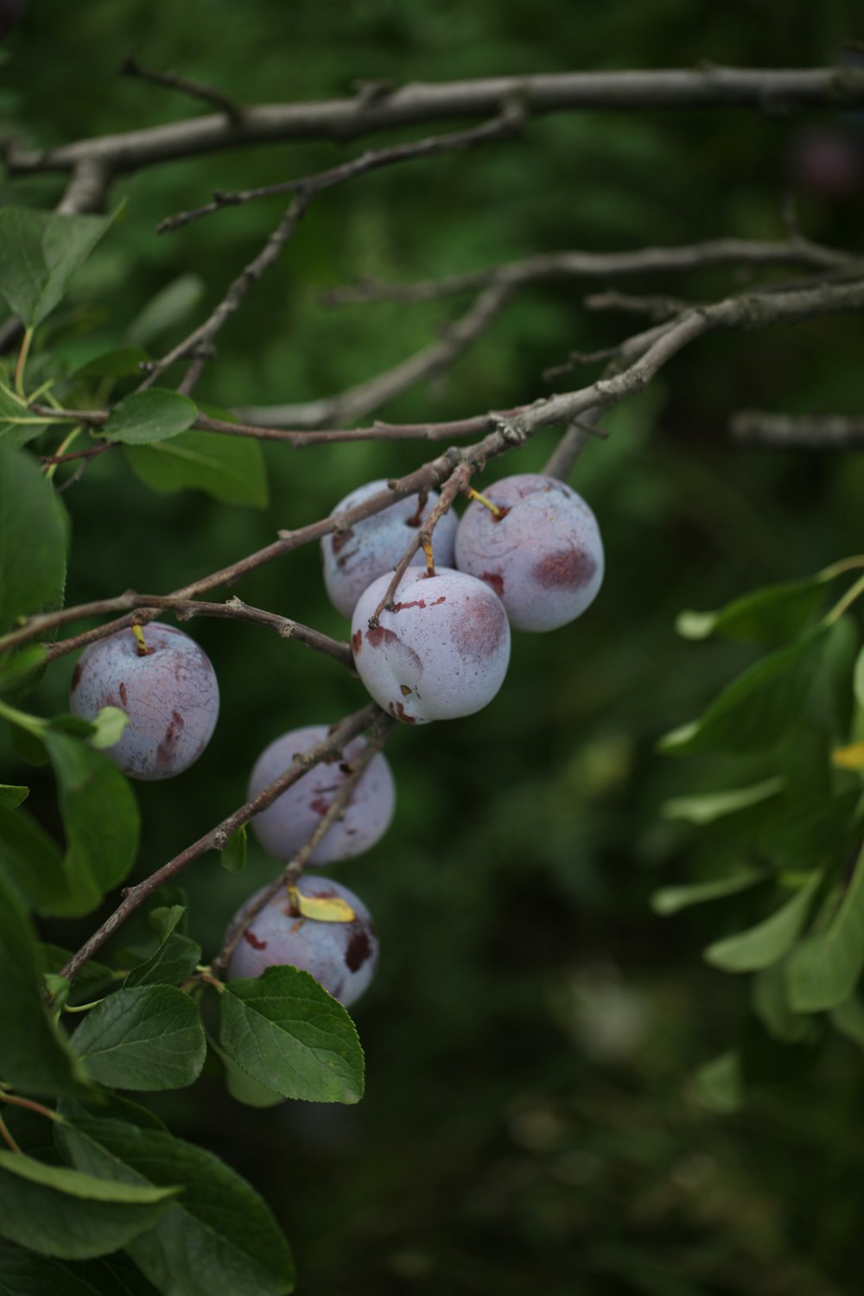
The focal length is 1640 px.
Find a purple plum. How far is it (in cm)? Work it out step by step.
Pixel: (431, 645)
Edges: (354, 655), (509, 637)
Apparent size = sqrt((509 - 354)^2 + (655 - 637)^2) = 156 px
Physical size ≈ 3.9 cm
Depth = focal length * physical size / apparent size = 1640 * 3.9 / 156 = 41.0 cm
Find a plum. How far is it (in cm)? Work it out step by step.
Pixel: (534, 549)
Edges: (492, 485), (575, 617)
Apparent size = sqrt((575 - 492)^2 + (617 - 485)^2) = 156 px
Physical size ≈ 4.1 cm
Depth = focal length * physical size / apparent size = 1640 * 4.1 / 156 = 43.1 cm
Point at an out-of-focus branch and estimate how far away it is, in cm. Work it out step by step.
Pixel: (600, 270)
Edges: (324, 293), (848, 254)
Apparent size = sqrt((848 - 324)^2 + (293 - 254)^2) = 525 px
Physical size ≈ 21.4 cm
Depth = focal length * physical size / apparent size = 1640 * 21.4 / 525 = 66.8 cm
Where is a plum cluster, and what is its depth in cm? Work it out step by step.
Pixel: (394, 663)
Edges: (227, 975), (557, 481)
Apparent size = sqrt((557 - 227)^2 + (975 - 481)^2) = 594 px
Physical size ≈ 15.7 cm
Depth = focal length * physical size / apparent size = 1640 * 15.7 / 594 = 43.3 cm
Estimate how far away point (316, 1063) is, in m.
0.392
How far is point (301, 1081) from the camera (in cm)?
39.0
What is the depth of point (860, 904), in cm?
51.1
